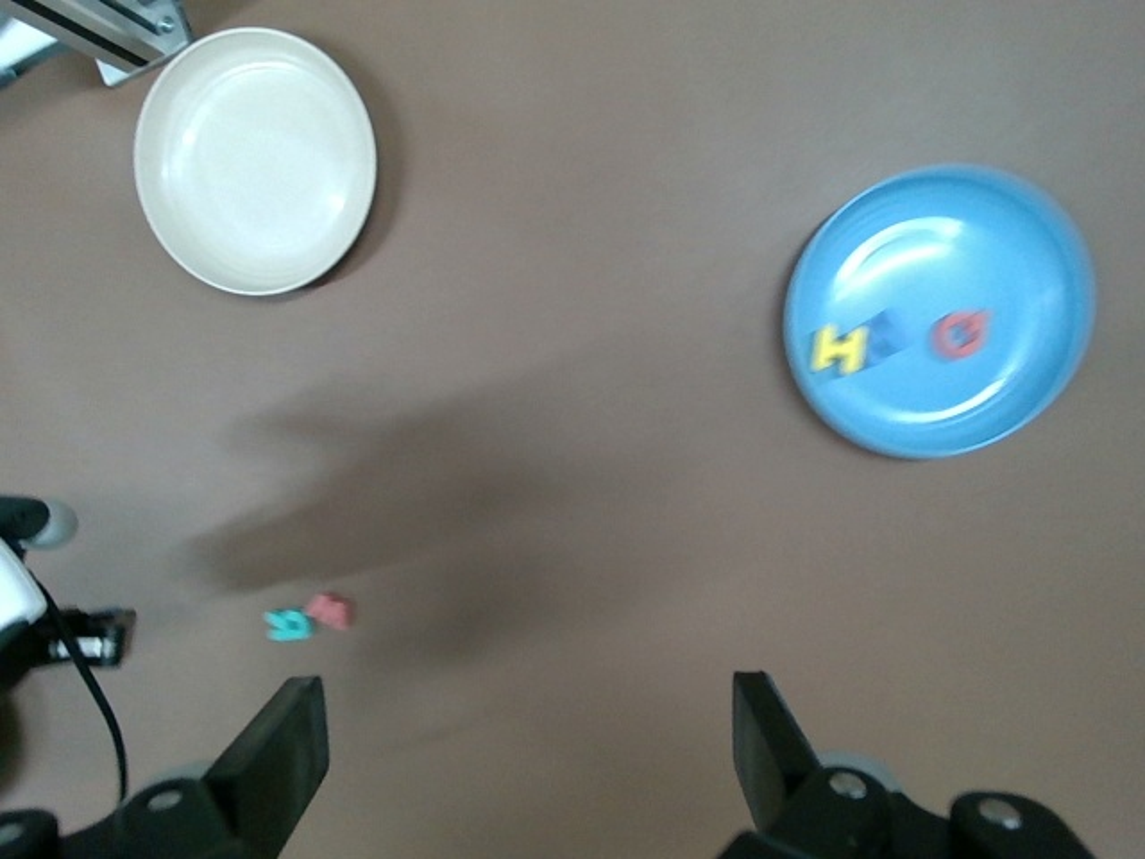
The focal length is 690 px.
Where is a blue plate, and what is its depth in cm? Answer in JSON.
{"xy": [949, 403], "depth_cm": 49.8}
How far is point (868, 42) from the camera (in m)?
0.483
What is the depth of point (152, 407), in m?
0.593
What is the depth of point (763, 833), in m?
0.090
